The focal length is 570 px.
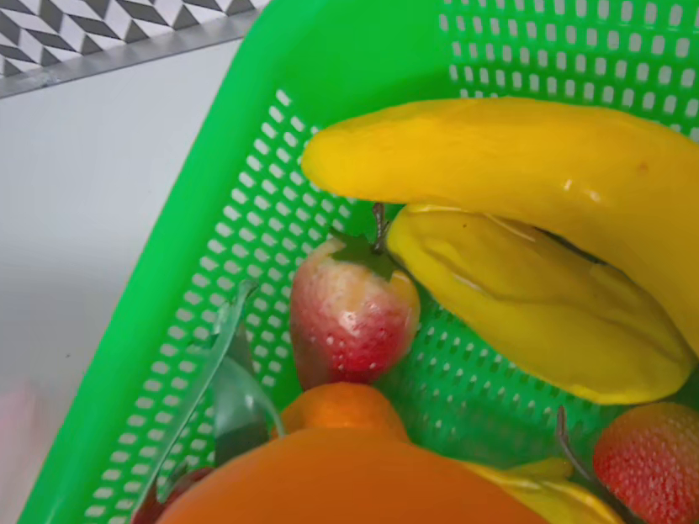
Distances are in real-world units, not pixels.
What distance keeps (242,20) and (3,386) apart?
11.41 inches

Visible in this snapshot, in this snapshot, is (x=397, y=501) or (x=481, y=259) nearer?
(x=397, y=501)

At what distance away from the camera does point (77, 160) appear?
418 mm

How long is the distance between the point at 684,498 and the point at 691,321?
6.4 cm

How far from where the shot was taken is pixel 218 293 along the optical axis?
235 millimetres

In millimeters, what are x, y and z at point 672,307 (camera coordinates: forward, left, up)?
(161, -88, -12)

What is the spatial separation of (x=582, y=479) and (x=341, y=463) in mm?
173

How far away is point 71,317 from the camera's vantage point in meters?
0.365

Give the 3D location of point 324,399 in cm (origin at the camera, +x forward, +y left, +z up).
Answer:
(22.3, 1.0, -5.3)

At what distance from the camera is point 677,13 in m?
0.188

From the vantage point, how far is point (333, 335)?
0.235 m

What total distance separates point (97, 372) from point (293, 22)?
0.495ft

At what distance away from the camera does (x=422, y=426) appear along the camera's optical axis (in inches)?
9.96

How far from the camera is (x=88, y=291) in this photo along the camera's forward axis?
367 mm

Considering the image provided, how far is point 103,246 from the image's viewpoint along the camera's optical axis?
376mm

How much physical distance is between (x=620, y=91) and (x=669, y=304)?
92 mm

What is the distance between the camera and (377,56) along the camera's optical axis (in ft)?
0.797

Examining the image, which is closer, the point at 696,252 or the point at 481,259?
the point at 696,252

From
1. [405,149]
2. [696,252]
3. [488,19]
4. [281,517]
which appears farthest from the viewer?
[488,19]

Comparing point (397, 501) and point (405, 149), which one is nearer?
point (397, 501)

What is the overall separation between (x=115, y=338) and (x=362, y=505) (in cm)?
17.0

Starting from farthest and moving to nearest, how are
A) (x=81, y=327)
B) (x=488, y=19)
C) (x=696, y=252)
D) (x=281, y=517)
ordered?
(x=81, y=327), (x=488, y=19), (x=696, y=252), (x=281, y=517)

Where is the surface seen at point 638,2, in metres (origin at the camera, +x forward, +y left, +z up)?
(0.192, -0.091, 0.077)
